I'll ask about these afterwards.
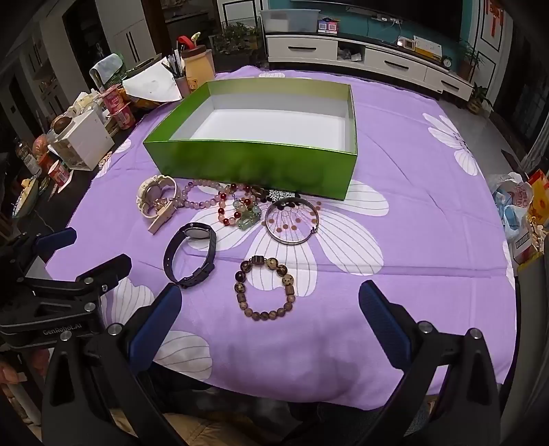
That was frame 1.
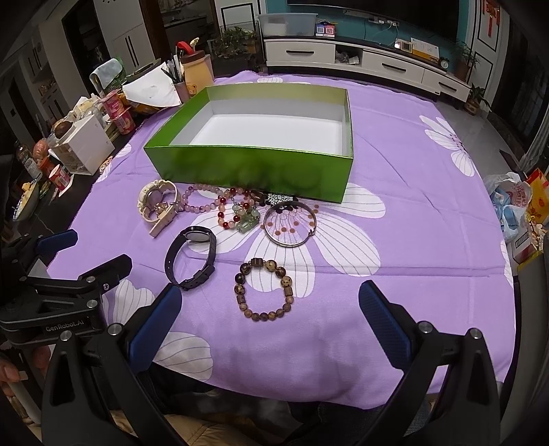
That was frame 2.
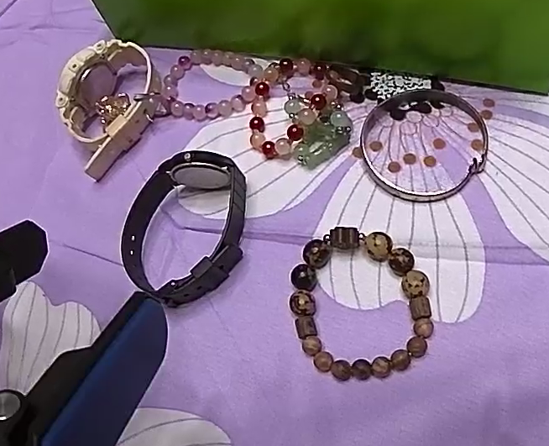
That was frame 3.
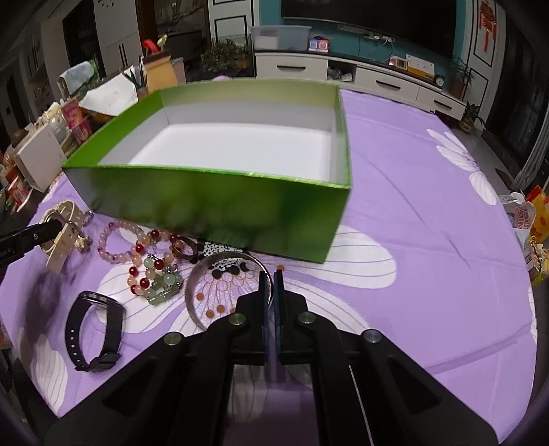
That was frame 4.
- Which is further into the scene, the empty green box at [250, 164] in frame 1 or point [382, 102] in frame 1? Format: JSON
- {"value": "point [382, 102] in frame 1"}
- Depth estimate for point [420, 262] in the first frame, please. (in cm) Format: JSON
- {"value_cm": 20.0}
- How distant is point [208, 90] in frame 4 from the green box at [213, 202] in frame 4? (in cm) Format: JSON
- {"value_cm": 22.9}
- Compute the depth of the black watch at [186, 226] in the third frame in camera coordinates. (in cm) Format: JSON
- {"value_cm": 25.7}
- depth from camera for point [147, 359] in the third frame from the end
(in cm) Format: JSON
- {"value_cm": 6.5}
